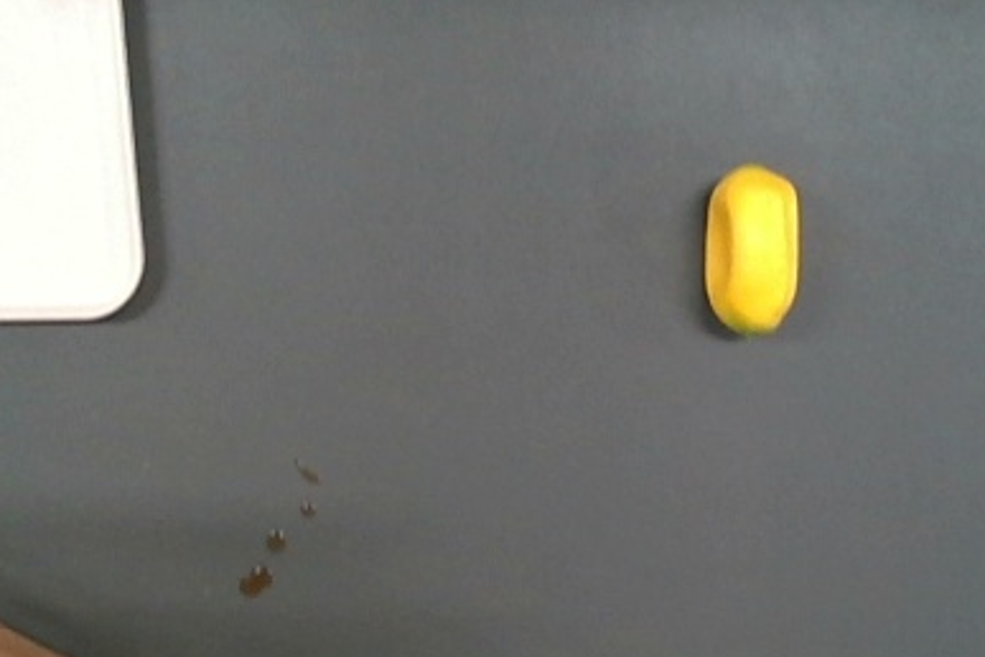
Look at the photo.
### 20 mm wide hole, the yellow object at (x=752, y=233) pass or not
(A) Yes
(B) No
B

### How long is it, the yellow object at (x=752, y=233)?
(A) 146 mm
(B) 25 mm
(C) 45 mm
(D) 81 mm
D

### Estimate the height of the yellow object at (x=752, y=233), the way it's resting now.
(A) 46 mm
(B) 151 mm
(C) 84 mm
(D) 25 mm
A

